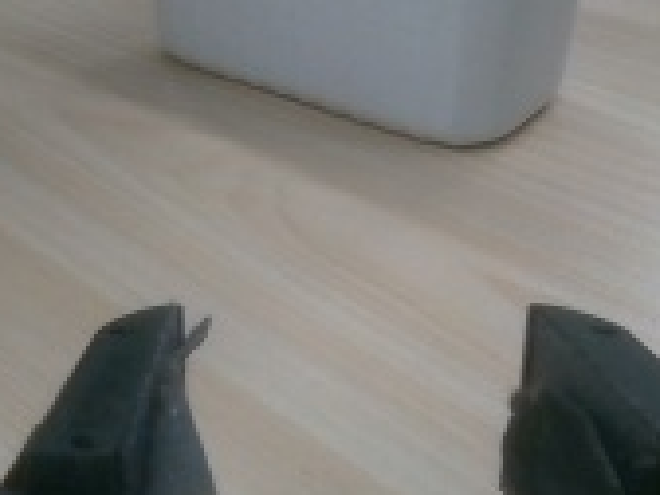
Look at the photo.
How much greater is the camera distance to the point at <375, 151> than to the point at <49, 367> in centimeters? 8.3cm.
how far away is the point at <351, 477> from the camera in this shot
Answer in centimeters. 16.5cm.
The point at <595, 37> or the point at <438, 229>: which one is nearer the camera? The point at <438, 229>.
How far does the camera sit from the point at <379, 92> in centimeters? 27.0cm.
